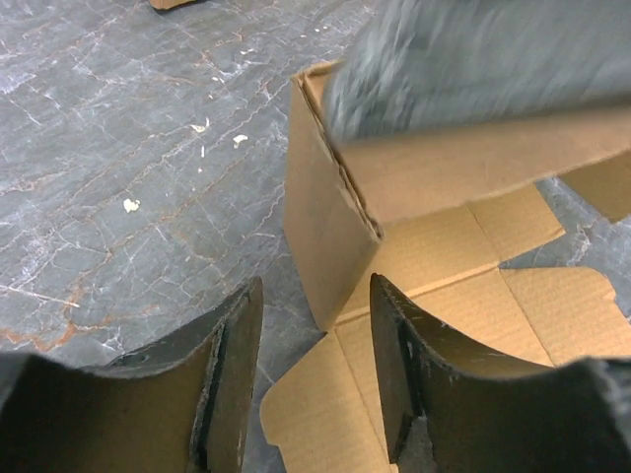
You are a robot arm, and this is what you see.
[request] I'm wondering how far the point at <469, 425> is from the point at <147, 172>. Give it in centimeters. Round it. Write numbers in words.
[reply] twenty centimetres
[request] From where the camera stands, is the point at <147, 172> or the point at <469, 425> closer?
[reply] the point at <469, 425>
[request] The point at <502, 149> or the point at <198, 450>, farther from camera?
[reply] the point at <502, 149>
